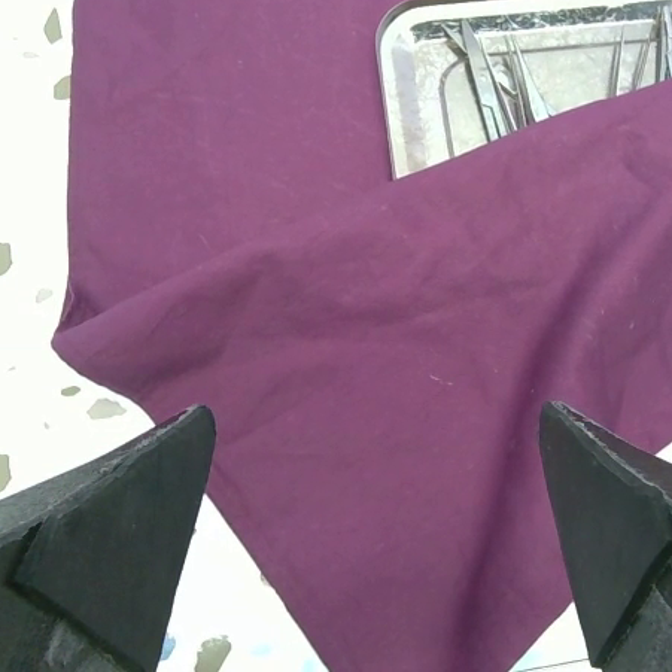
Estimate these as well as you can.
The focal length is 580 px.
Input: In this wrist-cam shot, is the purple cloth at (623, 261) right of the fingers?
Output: Yes
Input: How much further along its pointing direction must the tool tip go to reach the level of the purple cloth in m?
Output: 0.164
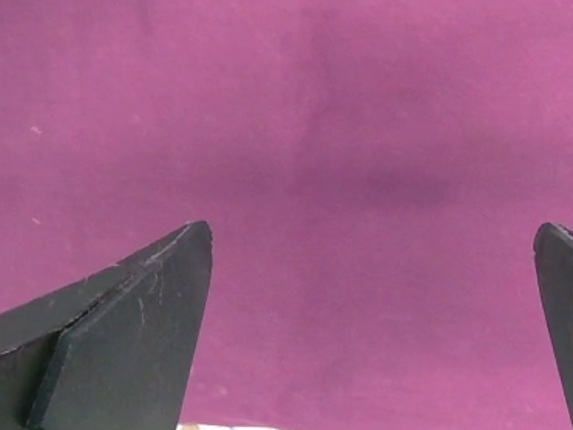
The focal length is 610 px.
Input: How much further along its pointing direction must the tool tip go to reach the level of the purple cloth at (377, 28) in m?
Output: 0.091
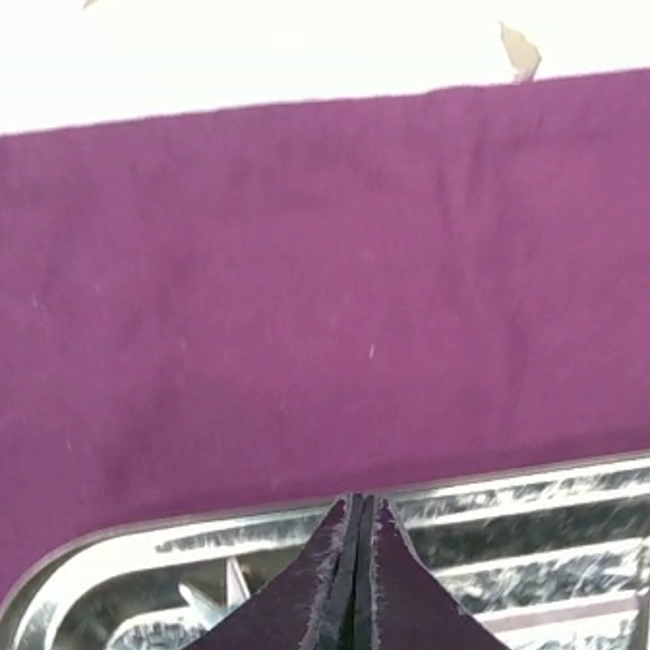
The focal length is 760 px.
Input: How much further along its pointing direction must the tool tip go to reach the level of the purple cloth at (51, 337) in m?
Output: 0.053
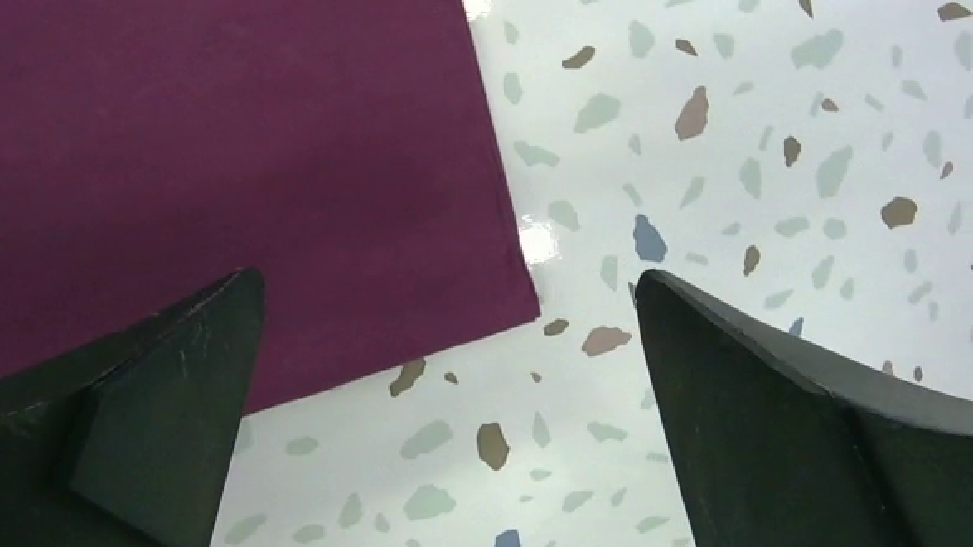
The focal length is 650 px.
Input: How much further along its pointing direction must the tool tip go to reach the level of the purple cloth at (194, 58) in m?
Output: 0.092
